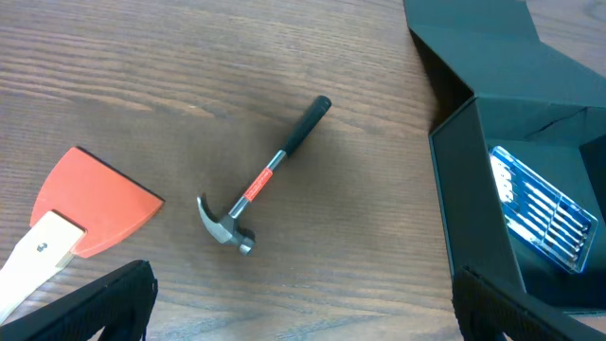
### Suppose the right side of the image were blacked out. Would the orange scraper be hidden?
No

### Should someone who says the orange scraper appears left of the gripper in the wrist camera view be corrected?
No

